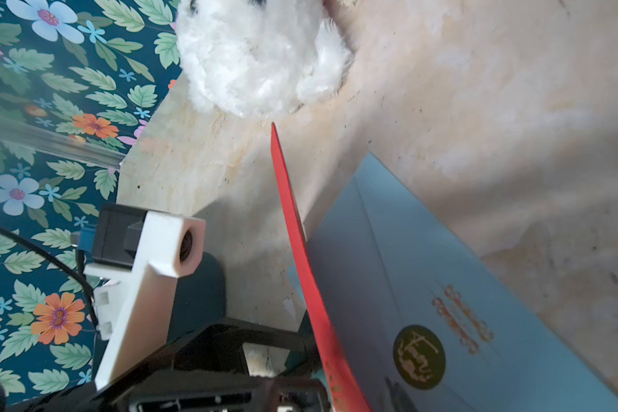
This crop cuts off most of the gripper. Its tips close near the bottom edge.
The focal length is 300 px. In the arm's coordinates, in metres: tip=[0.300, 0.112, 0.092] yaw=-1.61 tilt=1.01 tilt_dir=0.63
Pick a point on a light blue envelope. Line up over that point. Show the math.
Light blue envelope: at (479, 340)
Spot straight below the gripper: (435, 370)
Error right in the picture ≈ 0.022 m
Error up in the picture ≈ 0.015 m
Picture right, in the arm's axes = (cos(yaw), sin(yaw)) = (cos(-1.61), sin(-1.61)) = (-0.039, -0.999)
Picture up, in the arm's axes = (-sin(yaw), cos(yaw)) = (0.999, -0.039)
Move = error right × picture right + error up × picture up = 0.022 × (-0.039, -0.999) + 0.015 × (0.999, -0.039) = (0.014, -0.023) m
Goal = tip + move = (0.300, 0.112) + (0.014, -0.023) = (0.314, 0.089) m
Distance to move = √(0.014² + (-0.023)²) = 0.027 m
Lined up already (within 0.02 m)? 0.027 ≥ 0.02, so no
